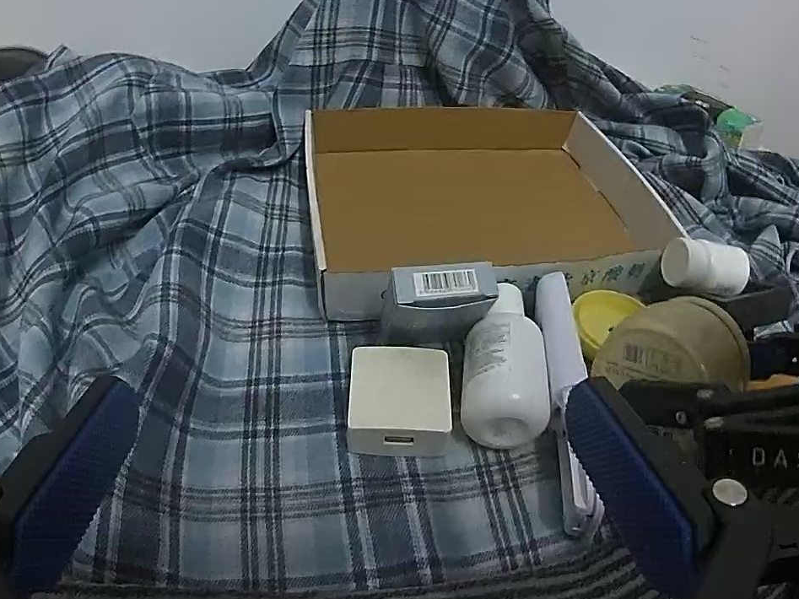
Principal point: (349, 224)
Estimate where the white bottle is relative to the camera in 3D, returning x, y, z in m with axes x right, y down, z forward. (0.063, 0.062, 0.204)
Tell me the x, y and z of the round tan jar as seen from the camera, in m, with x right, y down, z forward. (0.137, 0.049, 0.185)
